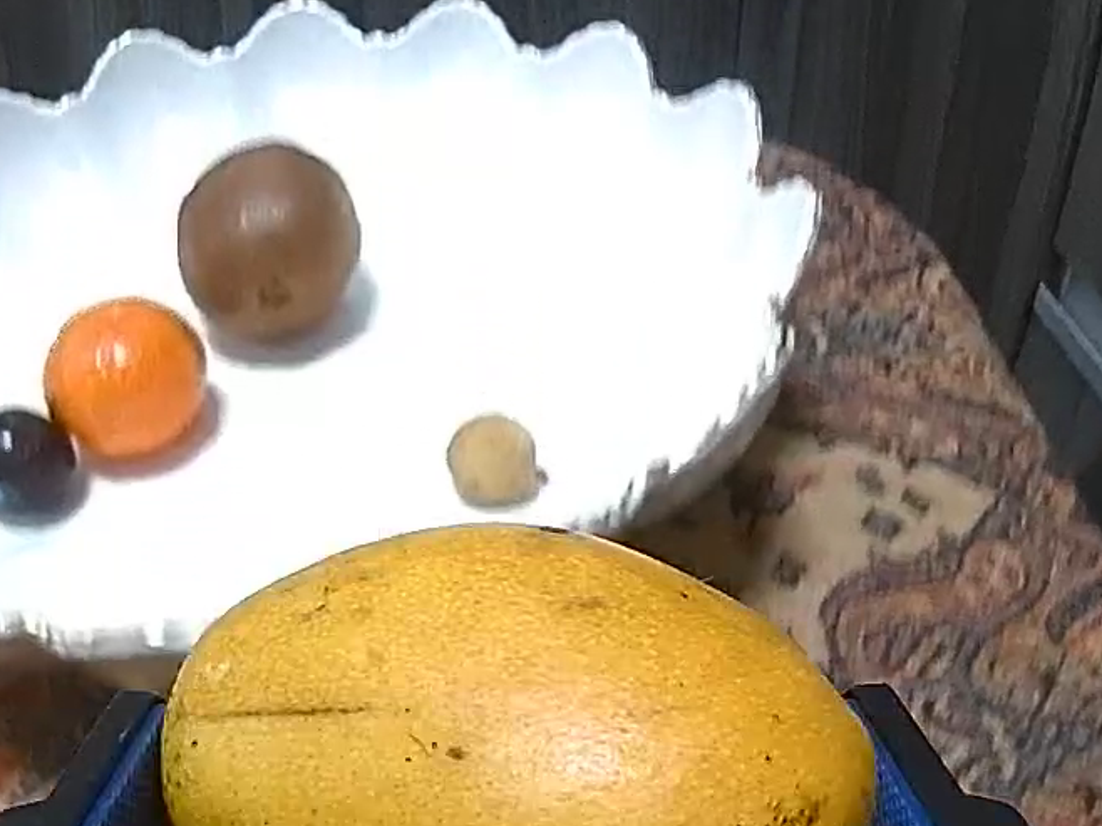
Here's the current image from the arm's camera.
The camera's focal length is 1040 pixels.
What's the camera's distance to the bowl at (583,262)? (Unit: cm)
about 31.1cm
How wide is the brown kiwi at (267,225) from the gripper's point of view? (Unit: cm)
about 5.3cm
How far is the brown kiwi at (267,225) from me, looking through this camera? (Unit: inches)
about 11.0in
